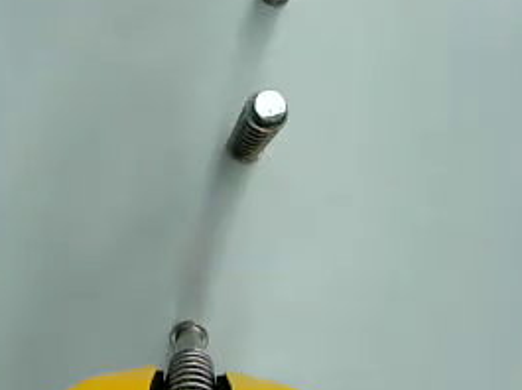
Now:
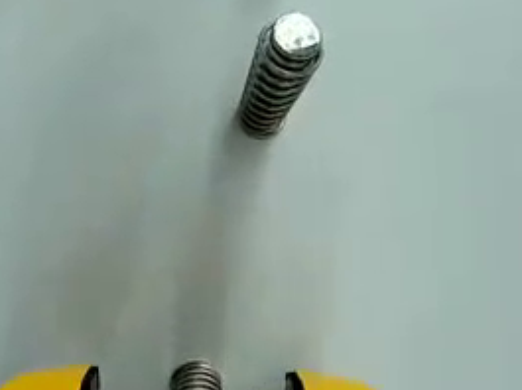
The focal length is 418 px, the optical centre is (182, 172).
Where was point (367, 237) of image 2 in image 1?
[323, 250]
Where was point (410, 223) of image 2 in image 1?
[361, 241]
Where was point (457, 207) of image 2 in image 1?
[403, 231]
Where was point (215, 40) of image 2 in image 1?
[215, 85]
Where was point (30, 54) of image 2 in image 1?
[64, 85]
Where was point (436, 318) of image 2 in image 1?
[378, 319]
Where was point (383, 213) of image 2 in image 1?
[338, 232]
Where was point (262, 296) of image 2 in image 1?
[238, 290]
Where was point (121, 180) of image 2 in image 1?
[134, 194]
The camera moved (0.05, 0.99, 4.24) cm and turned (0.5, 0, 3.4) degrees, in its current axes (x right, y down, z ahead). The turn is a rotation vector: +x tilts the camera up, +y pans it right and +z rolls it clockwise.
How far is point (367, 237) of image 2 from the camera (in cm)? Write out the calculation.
Match in image 1: (323, 250)
Lens distortion: too large to triangulate
Depth by eye ≈ 13.8 cm
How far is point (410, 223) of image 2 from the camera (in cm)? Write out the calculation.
Match in image 1: (361, 241)
Lens distortion: too large to triangulate
Depth by eye ≈ 13.8 cm
